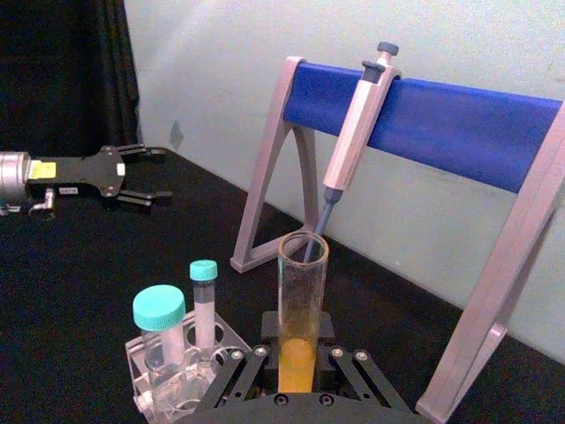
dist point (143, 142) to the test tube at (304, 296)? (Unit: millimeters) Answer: 1011 millimeters.
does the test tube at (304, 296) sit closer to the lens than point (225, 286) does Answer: Yes.
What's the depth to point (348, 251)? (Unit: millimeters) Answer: 536 millimeters.
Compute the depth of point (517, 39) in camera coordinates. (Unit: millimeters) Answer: 328 millimeters.
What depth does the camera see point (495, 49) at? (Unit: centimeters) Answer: 34.2 centimeters.
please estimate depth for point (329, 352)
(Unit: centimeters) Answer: 13.8 centimeters.
